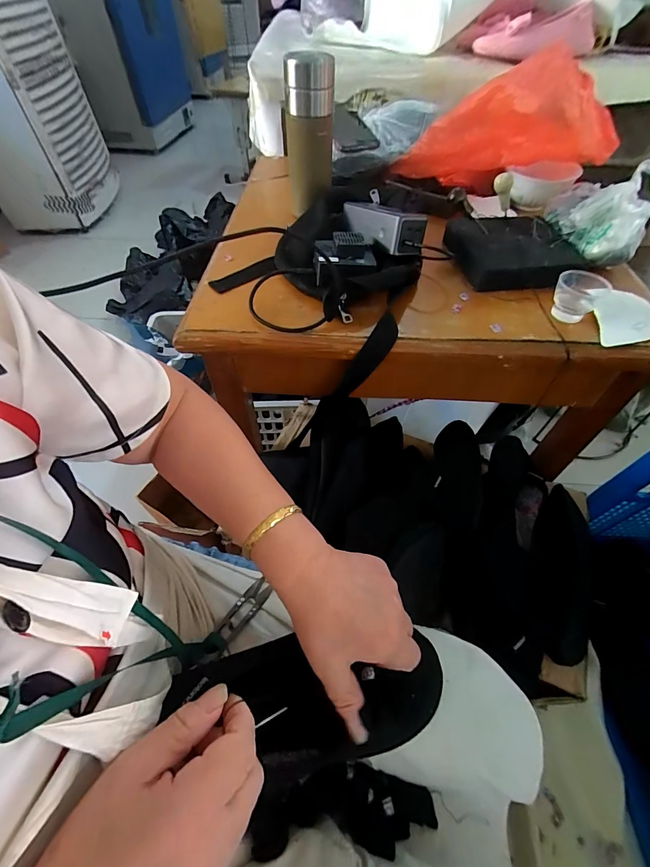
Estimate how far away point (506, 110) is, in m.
0.527
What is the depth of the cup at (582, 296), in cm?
45.4
